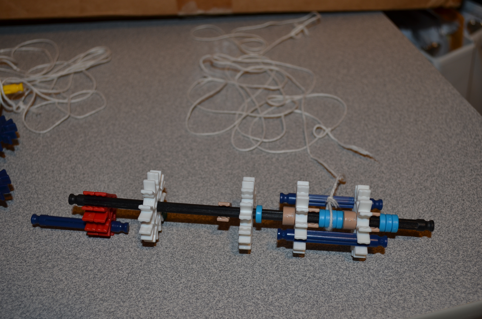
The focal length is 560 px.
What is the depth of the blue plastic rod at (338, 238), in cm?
27.9
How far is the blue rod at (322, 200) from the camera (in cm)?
30.0
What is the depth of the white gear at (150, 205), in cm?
29.6
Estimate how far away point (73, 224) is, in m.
0.309
